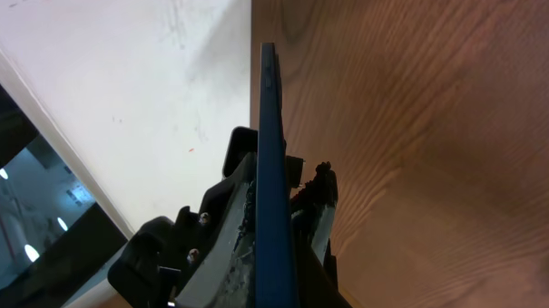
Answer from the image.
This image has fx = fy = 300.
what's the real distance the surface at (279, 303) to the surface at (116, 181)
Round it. Around 22 inches
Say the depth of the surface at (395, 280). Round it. Around 24 inches
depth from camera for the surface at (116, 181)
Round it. Around 22 inches
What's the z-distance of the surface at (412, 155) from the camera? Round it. Around 17 inches
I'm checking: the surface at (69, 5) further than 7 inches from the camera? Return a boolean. True
